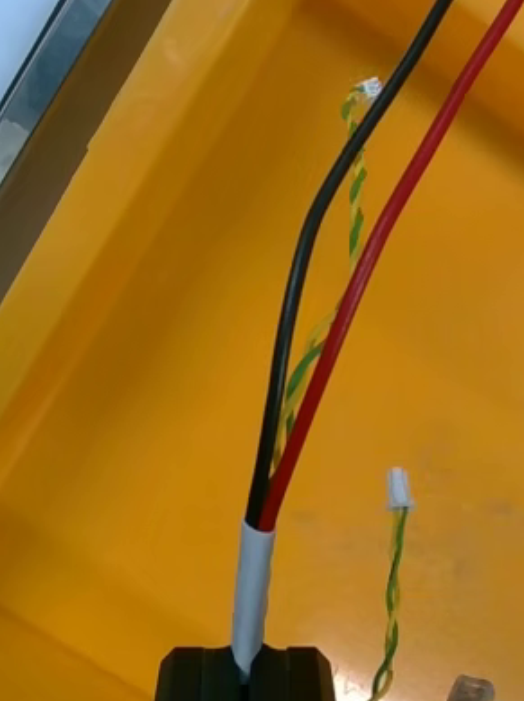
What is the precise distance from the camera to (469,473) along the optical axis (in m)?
0.269

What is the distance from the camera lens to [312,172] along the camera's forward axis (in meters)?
0.240

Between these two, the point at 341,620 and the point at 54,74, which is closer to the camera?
the point at 54,74

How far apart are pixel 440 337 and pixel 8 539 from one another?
0.187m

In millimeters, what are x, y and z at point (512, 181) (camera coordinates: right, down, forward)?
(84, -57, 238)

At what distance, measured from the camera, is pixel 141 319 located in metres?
0.258

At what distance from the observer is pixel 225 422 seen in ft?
0.878

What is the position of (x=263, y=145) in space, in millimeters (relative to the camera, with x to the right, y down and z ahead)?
(1, -69, 238)

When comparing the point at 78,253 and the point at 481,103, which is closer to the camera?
the point at 78,253

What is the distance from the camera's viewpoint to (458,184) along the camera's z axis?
23.9 cm

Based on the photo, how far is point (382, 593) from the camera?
0.935 feet

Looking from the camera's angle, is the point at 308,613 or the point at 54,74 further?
the point at 308,613

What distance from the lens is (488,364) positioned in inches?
10.10

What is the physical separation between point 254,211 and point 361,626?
17.0cm

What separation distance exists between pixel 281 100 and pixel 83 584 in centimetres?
20.3

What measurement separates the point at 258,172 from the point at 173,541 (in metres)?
0.146

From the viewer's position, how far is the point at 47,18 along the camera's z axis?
22.9 cm
